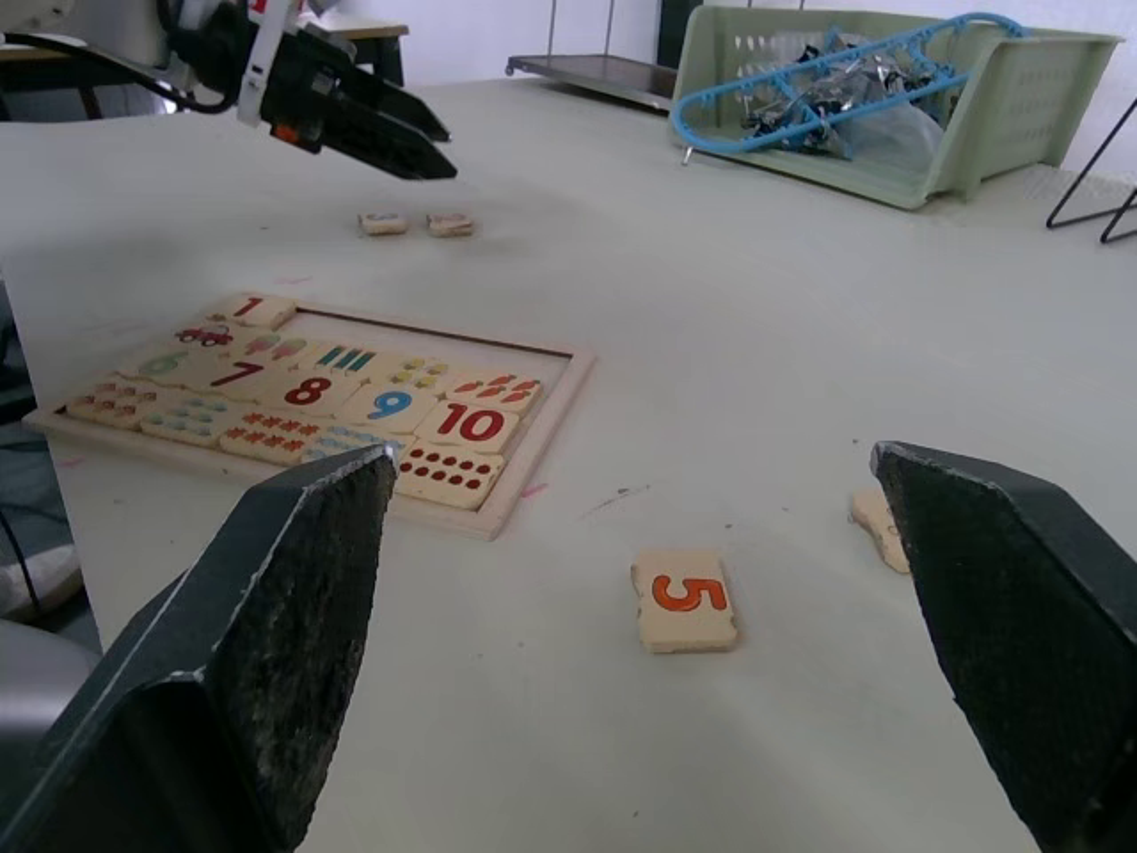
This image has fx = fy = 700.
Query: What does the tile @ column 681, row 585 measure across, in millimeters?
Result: 26 mm or so.
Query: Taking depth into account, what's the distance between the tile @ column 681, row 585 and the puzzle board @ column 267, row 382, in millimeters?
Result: My estimate is 196 mm.
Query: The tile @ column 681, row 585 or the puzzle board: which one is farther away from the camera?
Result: It would be the puzzle board.
